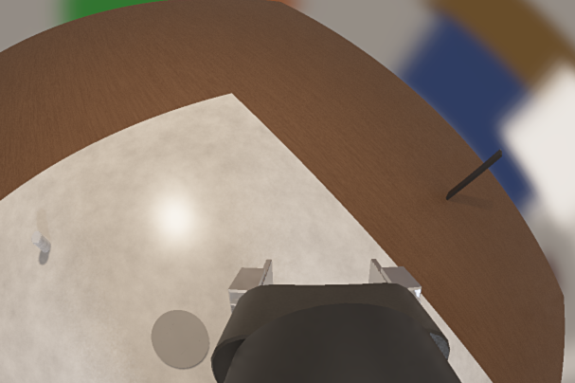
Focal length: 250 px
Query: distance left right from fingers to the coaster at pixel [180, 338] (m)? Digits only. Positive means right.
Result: -0.189
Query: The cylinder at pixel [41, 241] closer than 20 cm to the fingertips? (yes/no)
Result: no
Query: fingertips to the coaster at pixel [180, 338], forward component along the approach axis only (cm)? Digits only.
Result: 10.2
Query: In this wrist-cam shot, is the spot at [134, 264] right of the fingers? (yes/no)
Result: no
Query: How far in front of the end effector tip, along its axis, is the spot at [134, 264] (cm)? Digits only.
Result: 14.5
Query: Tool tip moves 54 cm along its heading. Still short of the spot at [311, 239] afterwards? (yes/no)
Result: no
